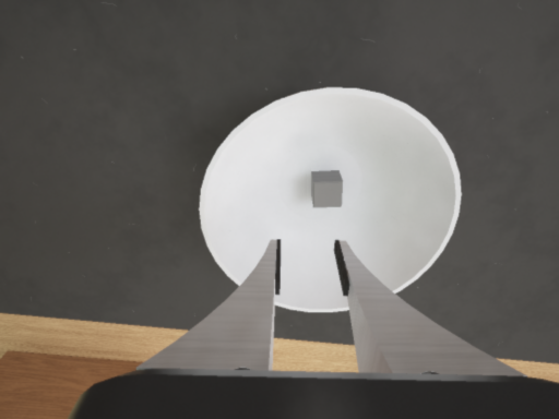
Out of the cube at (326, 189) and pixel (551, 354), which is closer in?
cube at (326, 189)
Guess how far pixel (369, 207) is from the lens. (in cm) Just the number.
27.1
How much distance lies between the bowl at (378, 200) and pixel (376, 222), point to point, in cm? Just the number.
1.8
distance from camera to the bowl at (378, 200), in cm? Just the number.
26.5
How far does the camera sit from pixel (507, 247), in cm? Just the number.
29.7
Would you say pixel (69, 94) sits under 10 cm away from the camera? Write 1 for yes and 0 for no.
0
